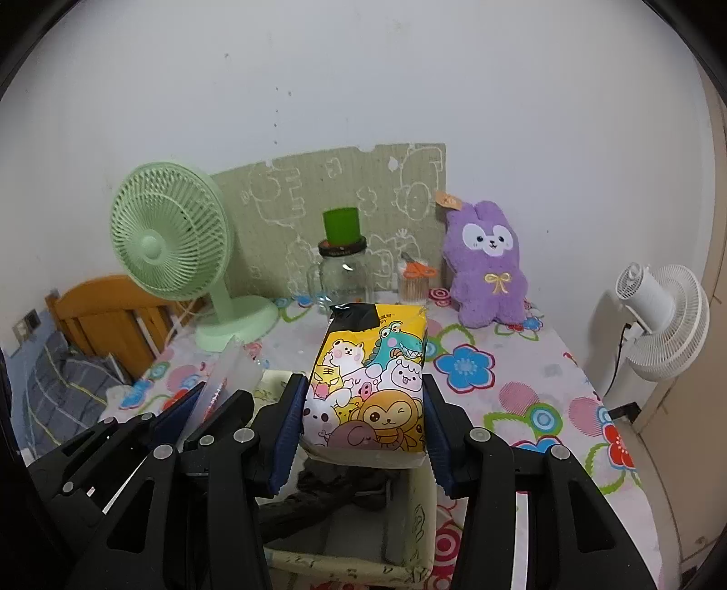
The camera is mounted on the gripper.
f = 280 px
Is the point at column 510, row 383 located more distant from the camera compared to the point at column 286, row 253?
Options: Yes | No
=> No
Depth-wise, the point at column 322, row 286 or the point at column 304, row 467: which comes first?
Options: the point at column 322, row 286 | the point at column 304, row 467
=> the point at column 304, row 467
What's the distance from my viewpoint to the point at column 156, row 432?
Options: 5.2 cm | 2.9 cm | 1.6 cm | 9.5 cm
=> 9.5 cm
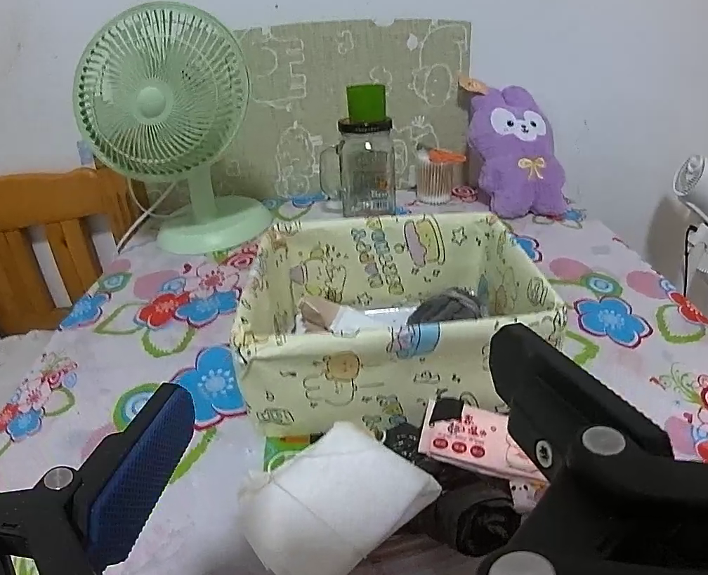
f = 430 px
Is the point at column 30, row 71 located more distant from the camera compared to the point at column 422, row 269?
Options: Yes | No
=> Yes
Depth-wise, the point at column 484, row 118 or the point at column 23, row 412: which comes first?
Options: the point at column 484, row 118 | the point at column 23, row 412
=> the point at column 23, row 412
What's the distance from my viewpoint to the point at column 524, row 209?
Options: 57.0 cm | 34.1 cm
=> 57.0 cm
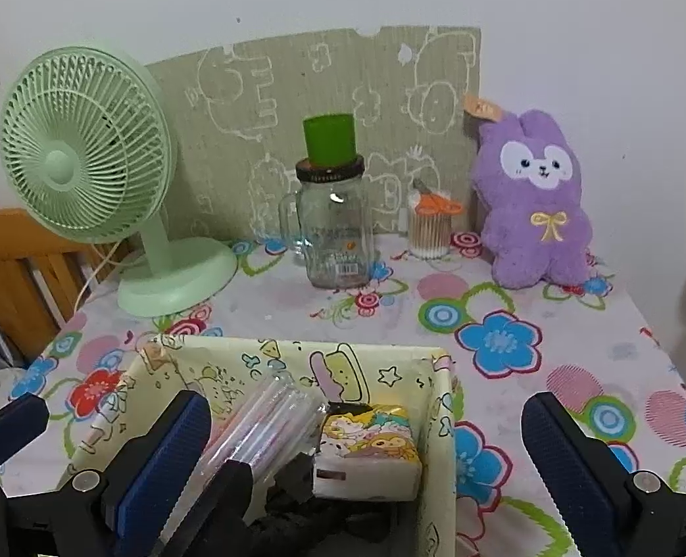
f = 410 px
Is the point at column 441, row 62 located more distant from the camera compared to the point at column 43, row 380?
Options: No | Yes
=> Yes
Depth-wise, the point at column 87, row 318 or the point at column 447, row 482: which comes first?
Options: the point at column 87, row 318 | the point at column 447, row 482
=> the point at column 447, row 482
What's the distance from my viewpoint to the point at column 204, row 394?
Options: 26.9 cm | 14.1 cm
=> 26.9 cm
